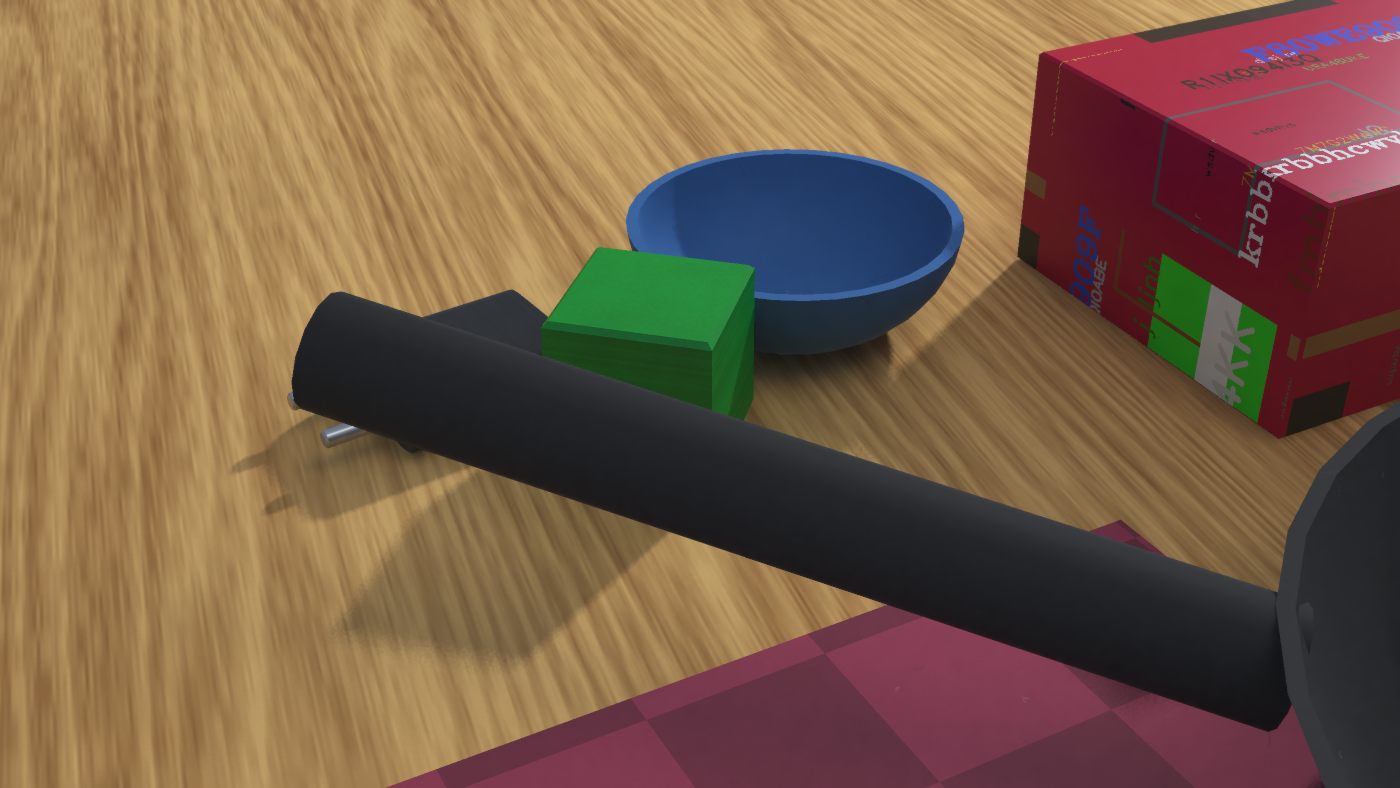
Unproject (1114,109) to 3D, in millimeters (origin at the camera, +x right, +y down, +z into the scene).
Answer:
(102, -70, 408)

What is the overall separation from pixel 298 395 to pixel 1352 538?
0.612ft

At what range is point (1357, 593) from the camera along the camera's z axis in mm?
291

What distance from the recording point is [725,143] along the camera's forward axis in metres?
0.530

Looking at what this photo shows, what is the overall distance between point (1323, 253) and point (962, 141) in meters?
0.185

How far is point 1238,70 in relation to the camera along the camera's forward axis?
0.418 meters

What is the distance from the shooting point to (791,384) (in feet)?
1.337

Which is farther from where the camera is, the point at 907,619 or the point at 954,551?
the point at 907,619

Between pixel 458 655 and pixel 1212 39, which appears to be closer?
pixel 458 655

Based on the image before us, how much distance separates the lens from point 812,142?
0.530 meters

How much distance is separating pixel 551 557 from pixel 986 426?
0.110 m

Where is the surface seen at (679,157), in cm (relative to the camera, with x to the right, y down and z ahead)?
(-0.6, -7.4, 52.1)

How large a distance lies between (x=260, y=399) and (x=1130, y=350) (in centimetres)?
21.7

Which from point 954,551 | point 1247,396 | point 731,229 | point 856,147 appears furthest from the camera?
point 856,147

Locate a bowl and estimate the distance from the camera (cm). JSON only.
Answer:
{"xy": [808, 239], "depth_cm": 45.6}

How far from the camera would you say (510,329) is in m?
0.396

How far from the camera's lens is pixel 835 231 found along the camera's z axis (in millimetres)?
454

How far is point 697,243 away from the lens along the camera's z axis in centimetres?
44.7
